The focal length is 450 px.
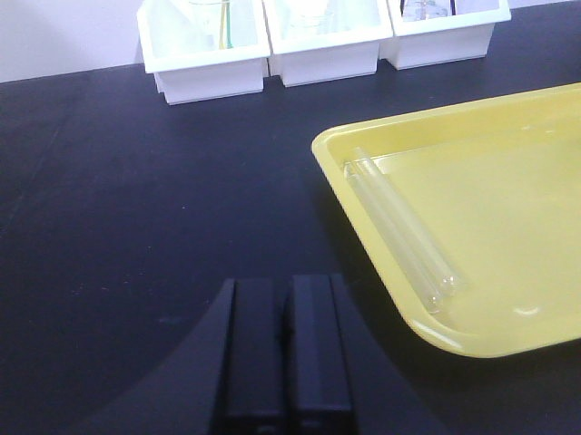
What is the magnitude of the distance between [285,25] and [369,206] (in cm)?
39.5

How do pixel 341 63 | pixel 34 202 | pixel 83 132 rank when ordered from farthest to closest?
pixel 341 63 > pixel 83 132 > pixel 34 202

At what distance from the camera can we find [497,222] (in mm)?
349

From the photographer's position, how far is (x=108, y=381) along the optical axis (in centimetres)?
27.0

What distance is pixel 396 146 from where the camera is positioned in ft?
1.43

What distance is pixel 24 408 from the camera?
10.22 inches

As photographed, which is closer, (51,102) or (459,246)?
(459,246)

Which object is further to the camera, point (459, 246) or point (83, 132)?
point (83, 132)

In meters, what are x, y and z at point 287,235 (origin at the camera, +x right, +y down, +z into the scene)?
(0.005, 0.030, 0.361)

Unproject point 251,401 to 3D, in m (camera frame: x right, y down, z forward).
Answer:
(-0.005, 0.035, 0.077)

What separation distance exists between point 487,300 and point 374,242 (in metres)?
0.08

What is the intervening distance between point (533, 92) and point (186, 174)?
0.35 meters

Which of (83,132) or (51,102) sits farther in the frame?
(51,102)

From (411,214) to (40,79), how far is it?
2.141 feet

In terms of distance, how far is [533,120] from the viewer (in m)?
0.45

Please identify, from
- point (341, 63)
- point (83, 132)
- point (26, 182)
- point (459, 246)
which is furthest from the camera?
point (341, 63)

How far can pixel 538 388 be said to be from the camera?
24.4 cm

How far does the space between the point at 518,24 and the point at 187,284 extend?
709 mm

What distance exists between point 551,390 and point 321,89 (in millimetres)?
443

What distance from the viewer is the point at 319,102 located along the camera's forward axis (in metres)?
0.56

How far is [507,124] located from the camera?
44.4 cm

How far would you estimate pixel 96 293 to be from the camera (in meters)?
0.33

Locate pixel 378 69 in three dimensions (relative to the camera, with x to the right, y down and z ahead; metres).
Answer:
(0.137, -0.184, 0.636)
